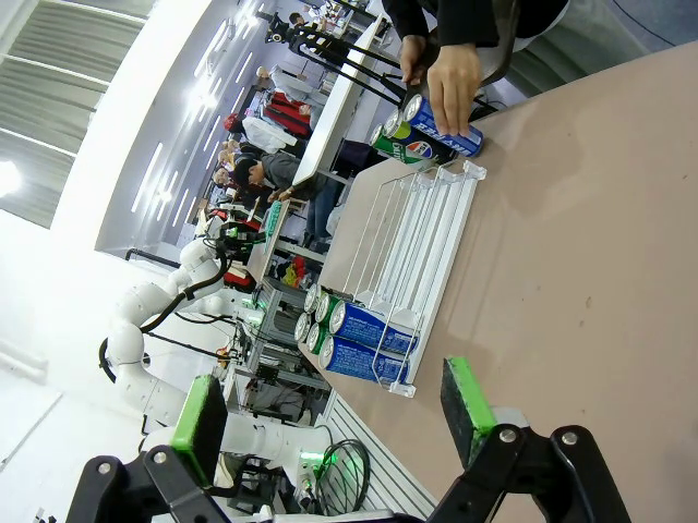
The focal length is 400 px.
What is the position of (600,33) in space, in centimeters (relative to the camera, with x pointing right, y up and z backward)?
(56.7, 54.8, -64.8)

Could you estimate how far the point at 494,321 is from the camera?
47.7 cm

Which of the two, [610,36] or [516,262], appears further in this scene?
[610,36]

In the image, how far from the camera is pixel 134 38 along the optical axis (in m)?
4.018

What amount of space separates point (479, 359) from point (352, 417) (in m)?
0.660

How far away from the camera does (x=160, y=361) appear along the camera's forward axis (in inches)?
130.64

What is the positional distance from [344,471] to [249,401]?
9.233ft

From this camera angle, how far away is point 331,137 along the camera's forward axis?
215.8 cm

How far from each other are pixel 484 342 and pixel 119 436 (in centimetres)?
451.3

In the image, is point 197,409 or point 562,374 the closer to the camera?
point 197,409

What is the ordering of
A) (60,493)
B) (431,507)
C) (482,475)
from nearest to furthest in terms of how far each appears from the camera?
(482,475) < (431,507) < (60,493)

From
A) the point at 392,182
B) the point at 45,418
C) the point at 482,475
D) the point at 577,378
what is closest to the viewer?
the point at 482,475

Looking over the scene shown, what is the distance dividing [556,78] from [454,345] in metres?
0.739

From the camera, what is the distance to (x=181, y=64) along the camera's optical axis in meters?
4.421

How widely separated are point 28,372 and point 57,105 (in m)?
3.437

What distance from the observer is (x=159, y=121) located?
4632mm

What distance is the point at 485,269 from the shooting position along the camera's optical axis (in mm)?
527

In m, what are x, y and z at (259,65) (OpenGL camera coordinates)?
(-1.838, 4.134, -6.949)

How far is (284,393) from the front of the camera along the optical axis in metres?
3.604

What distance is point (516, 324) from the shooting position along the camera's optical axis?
44.1cm

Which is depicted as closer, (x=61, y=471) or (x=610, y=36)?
(x=610, y=36)

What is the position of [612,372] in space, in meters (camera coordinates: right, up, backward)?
(0.240, -0.091, -0.300)

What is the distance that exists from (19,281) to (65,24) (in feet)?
11.708
